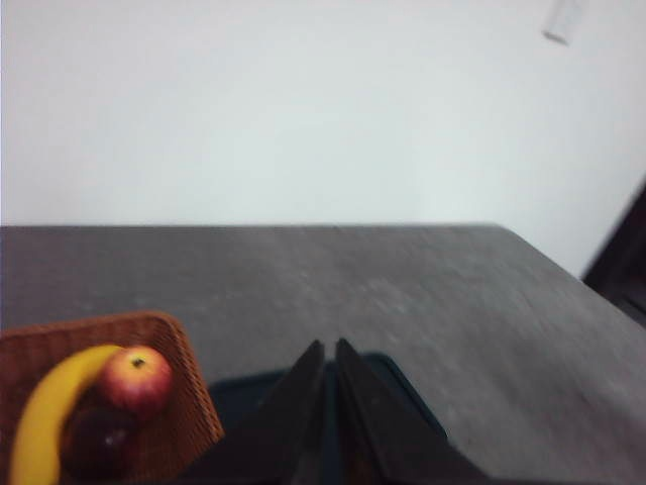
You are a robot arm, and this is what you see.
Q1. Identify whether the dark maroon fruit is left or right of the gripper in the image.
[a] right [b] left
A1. b

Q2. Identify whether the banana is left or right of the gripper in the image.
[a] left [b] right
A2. a

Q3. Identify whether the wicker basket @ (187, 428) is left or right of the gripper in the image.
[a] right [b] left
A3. b

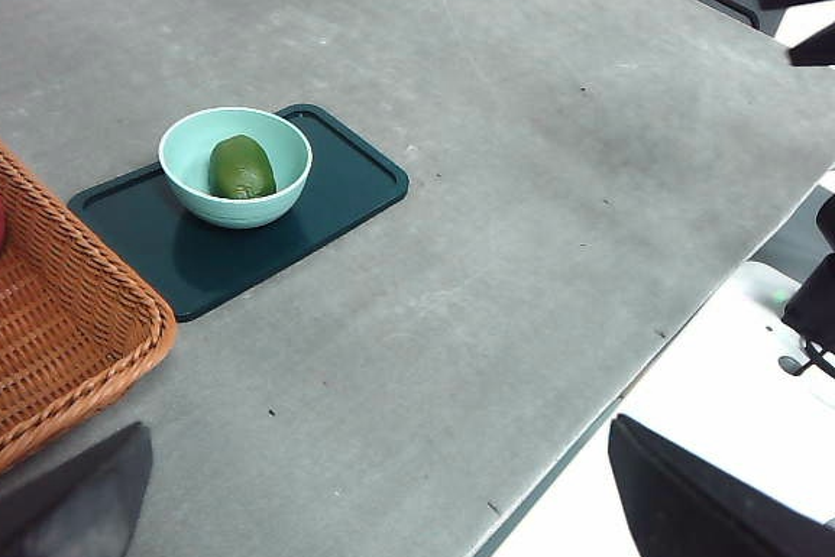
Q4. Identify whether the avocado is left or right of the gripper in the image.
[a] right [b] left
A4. b

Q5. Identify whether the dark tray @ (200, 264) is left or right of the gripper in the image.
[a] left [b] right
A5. a

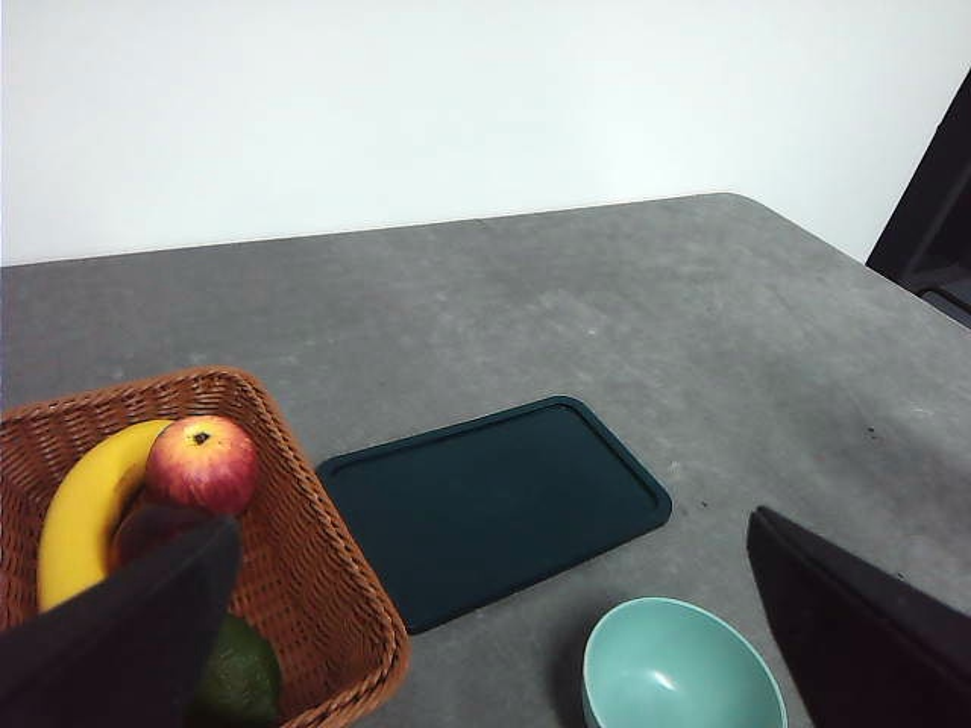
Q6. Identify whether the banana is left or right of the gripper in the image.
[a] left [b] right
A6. a

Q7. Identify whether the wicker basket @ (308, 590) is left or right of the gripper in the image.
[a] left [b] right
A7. a

